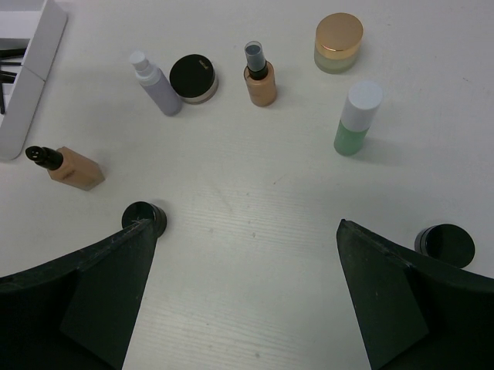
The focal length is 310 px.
how much further does the gripper need to advance to be level with the tan compact located at (340, 31)
[A] 13.3 cm
[B] 29.2 cm
Answer: [B] 29.2 cm
Tell me which way, left or right, the TCP should go for the green-white bottle.
[A] right
[B] left
Answer: [A] right
Along the line the hand is pointing, how far ahead of the fingertips does the green-white bottle lie?
[A] 14.5 cm
[B] 25.9 cm
[C] 8.1 cm
[D] 46.1 cm
Answer: [A] 14.5 cm
hmm, the tan compact located at (340, 31)... left of my hand or right?
[A] left
[B] right
Answer: [B] right
